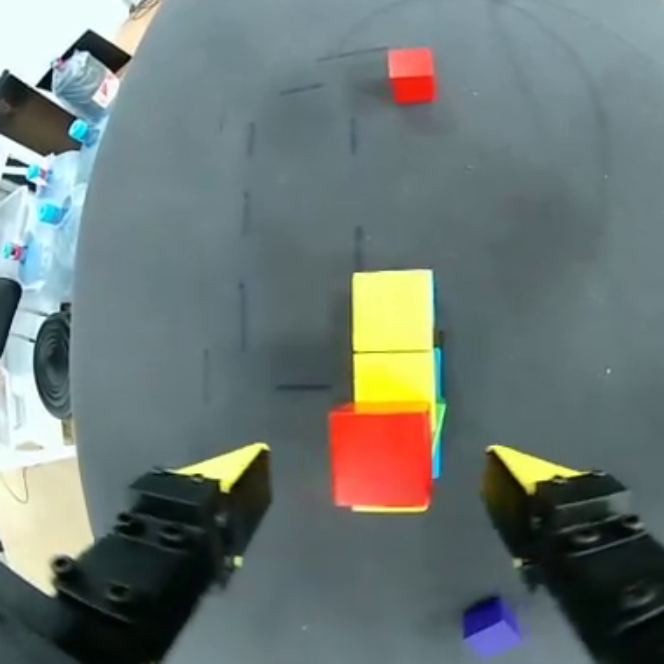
- 6 centimeters wide hole, the yellow cube at pixel (x=390, y=301) pass or not
[1] No [2] Yes
- 2
- Depth of the yellow cube at pixel (x=390, y=301) from the viewer?
[1] 27 centimeters [2] 14 centimeters [3] 51 centimeters [4] 98 centimeters
- 2
- How far is the yellow cube at pixel (x=390, y=301) away from the red cube at pixel (x=411, y=65)?
[1] 38 centimeters [2] 19 centimeters
- 2
